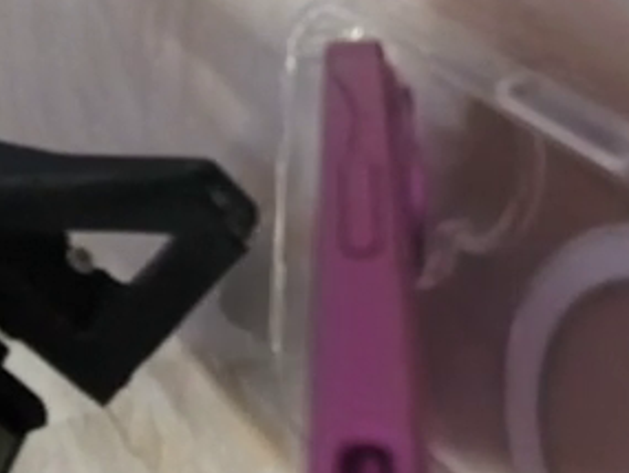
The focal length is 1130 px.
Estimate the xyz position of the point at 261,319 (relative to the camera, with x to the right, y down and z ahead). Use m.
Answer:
(-0.010, 0.016, 0.218)

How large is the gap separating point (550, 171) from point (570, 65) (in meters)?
0.014

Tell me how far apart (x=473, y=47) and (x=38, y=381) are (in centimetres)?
28.7

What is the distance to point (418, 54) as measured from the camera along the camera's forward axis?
15.6cm

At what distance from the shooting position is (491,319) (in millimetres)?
152

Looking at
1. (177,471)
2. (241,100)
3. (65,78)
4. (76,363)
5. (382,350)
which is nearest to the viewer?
(382,350)

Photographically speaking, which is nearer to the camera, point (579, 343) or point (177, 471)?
point (579, 343)

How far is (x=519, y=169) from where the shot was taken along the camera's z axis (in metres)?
0.141

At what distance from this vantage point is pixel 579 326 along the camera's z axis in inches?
5.38

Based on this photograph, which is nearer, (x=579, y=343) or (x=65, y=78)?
(x=579, y=343)

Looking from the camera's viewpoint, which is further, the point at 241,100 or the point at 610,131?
the point at 241,100

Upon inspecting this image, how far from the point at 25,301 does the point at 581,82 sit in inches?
5.25

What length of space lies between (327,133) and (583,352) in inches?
1.87

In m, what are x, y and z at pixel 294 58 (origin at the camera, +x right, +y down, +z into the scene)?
(-0.003, -0.030, 0.187)

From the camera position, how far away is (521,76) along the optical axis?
13.7cm

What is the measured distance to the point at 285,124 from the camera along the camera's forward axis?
0.637 ft

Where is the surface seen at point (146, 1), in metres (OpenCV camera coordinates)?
(-0.037, -0.051, 0.240)

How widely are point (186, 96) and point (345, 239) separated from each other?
14.2 cm

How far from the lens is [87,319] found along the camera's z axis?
8.95 inches

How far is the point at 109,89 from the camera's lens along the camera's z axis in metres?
0.271

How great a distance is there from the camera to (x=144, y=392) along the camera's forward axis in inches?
11.40

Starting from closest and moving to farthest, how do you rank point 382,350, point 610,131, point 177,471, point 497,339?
1. point 382,350
2. point 610,131
3. point 497,339
4. point 177,471

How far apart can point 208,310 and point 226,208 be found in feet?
0.196
